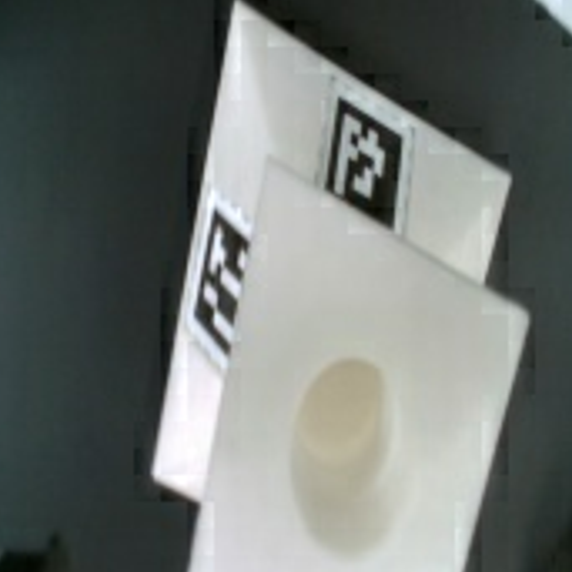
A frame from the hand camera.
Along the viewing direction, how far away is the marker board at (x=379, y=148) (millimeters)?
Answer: 153 mm
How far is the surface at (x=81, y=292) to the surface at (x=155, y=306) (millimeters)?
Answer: 24 mm
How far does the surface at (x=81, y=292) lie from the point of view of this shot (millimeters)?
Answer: 170 mm
